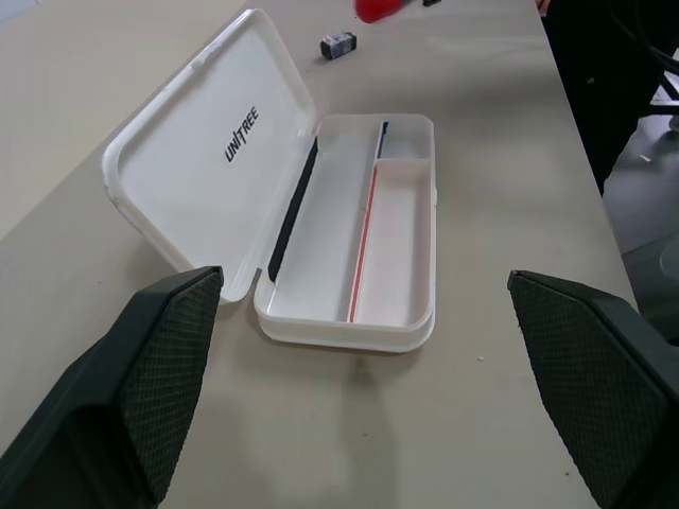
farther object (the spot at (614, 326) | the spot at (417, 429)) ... The spot at (417, 429).
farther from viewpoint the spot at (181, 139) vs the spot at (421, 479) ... The spot at (181, 139).
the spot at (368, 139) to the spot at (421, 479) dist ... 23.0 cm.
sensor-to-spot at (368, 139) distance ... 31.1 cm.
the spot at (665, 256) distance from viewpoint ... 34.9 cm.
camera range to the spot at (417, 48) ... 41.8 cm.
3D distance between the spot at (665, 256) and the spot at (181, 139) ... 38.6 cm.
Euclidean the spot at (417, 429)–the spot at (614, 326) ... 12.3 cm.
